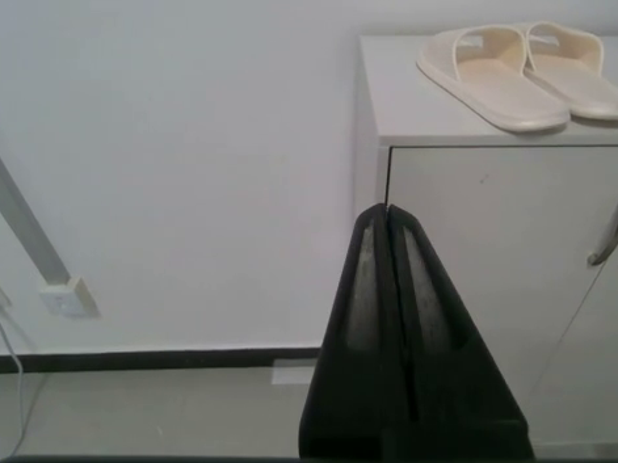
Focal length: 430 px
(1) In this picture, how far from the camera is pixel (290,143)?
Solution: 72.5 cm.
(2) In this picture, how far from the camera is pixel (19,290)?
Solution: 95.5 cm.
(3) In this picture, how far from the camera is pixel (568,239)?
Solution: 45.5 cm.
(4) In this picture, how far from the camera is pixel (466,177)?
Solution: 40.0 cm.
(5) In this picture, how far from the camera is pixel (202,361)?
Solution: 109.4 cm.
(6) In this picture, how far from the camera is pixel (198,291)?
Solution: 95.5 cm.
